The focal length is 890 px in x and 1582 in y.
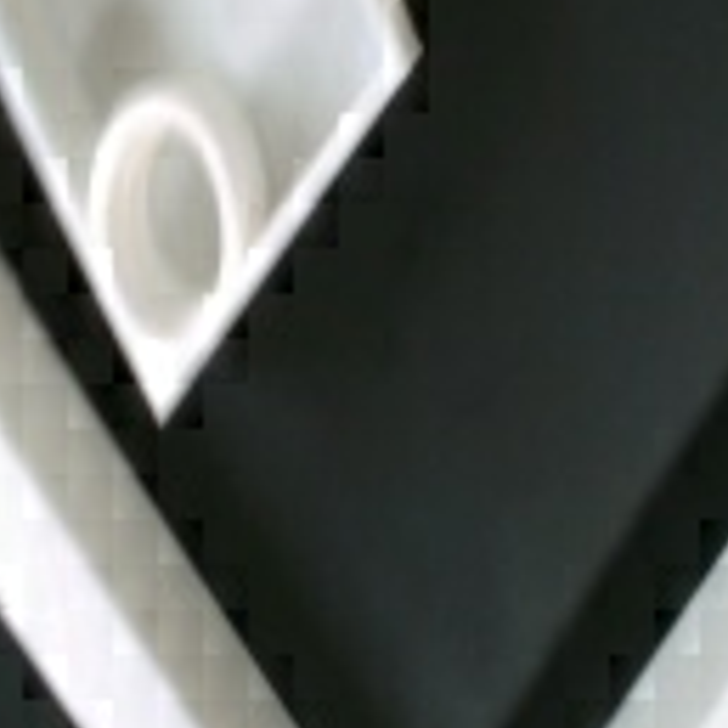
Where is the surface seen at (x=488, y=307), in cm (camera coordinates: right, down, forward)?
(3.0, -0.8, 21.7)

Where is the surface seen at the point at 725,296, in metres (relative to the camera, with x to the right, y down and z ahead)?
(0.086, -0.009, 0.208)

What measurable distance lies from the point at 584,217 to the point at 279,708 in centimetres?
10.8

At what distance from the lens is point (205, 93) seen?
204 millimetres

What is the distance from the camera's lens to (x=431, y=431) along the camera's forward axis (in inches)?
8.81

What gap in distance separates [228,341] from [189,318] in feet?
0.070

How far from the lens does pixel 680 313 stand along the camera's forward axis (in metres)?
0.210

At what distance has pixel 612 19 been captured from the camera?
20.3 cm

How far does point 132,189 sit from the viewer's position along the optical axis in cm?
20.9

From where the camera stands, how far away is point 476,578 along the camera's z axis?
0.227 metres

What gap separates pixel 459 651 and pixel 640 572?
0.048m

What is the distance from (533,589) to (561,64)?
75 mm

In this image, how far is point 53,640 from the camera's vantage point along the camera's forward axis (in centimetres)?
21.5

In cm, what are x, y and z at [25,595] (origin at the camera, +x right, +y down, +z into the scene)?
(-7.8, 3.0, 21.4)

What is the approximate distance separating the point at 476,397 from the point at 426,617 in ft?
0.119

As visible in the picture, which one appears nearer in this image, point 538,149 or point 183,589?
point 538,149

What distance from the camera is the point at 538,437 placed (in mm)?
220

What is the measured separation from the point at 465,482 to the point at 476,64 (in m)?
0.058

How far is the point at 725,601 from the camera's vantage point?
0.208m
